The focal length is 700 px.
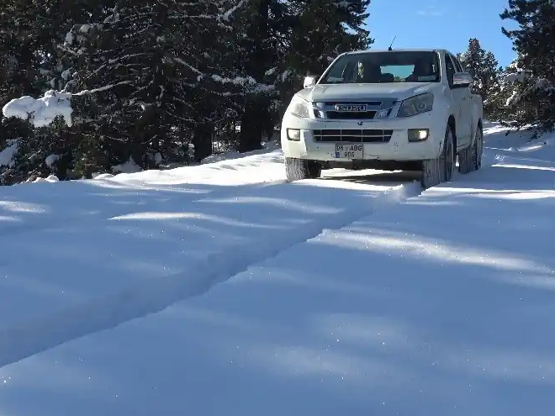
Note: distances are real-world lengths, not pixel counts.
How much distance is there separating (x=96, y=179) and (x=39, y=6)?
45.0ft

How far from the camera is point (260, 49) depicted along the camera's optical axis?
22.1 metres

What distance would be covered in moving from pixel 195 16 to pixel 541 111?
11.9 meters

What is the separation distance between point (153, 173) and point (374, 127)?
371cm

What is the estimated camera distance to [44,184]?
833 cm

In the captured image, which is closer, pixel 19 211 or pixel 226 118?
pixel 19 211

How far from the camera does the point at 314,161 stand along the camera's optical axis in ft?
28.0

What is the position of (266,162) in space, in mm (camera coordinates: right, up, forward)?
(-187, 774, 11782)

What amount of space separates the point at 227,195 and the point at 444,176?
110 inches

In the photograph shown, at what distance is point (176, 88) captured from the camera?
19.6 metres

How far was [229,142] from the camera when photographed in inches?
967

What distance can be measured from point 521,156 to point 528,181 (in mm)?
7423

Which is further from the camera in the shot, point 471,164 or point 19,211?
point 471,164

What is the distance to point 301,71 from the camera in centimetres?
1993

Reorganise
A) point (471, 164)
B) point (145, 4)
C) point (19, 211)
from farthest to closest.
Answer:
point (145, 4) → point (471, 164) → point (19, 211)

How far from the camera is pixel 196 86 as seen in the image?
19.1 metres

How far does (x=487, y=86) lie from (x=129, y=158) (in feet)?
163

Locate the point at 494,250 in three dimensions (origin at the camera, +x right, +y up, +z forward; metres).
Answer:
(1.20, -0.23, 3.82)

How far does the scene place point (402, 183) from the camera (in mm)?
7614

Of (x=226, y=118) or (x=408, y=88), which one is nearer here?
(x=408, y=88)

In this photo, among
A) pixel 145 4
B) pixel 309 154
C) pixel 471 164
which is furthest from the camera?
pixel 145 4

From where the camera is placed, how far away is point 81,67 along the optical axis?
19.5m

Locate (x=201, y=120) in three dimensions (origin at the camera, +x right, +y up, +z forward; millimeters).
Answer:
(-2178, 2524, 20040)
